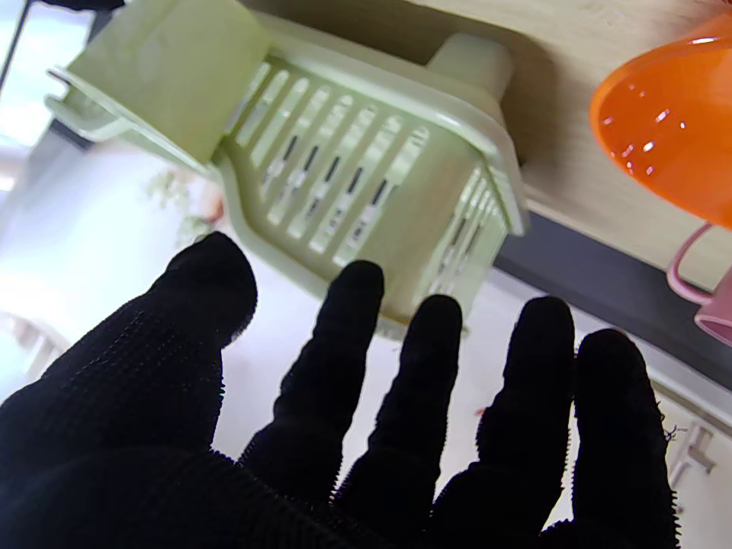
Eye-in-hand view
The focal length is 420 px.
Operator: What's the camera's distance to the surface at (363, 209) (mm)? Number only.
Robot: 262
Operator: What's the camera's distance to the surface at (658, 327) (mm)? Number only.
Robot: 529
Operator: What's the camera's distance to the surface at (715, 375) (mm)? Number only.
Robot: 500
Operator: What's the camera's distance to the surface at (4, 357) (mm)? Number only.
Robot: 1041
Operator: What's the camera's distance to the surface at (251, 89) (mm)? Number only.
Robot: 310
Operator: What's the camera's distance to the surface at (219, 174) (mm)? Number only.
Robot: 297
